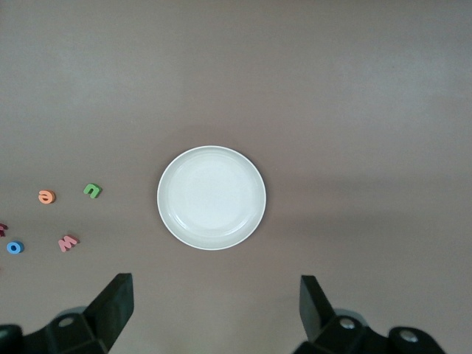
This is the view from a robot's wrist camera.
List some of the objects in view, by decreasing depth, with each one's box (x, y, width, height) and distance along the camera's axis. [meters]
orange letter: [58, 235, 21, 17], 0.547 m
blue letter: [7, 241, 17, 13], 0.546 m
white plate: [157, 146, 109, 104], 0.541 m
orange letter: [38, 190, 17, 14], 0.527 m

